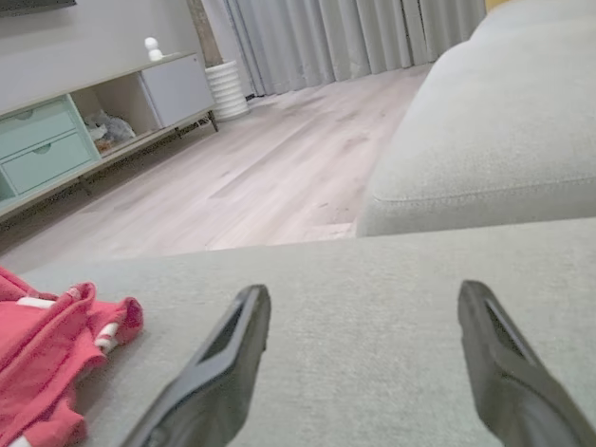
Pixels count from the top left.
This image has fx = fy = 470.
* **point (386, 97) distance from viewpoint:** 2722 mm.
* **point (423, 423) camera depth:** 175 mm.
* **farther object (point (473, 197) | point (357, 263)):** Point (473, 197).
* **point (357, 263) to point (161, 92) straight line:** 2652 mm.
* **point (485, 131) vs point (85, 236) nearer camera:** Point (485, 131).
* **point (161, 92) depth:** 2747 mm.
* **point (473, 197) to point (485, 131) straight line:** 114 mm.
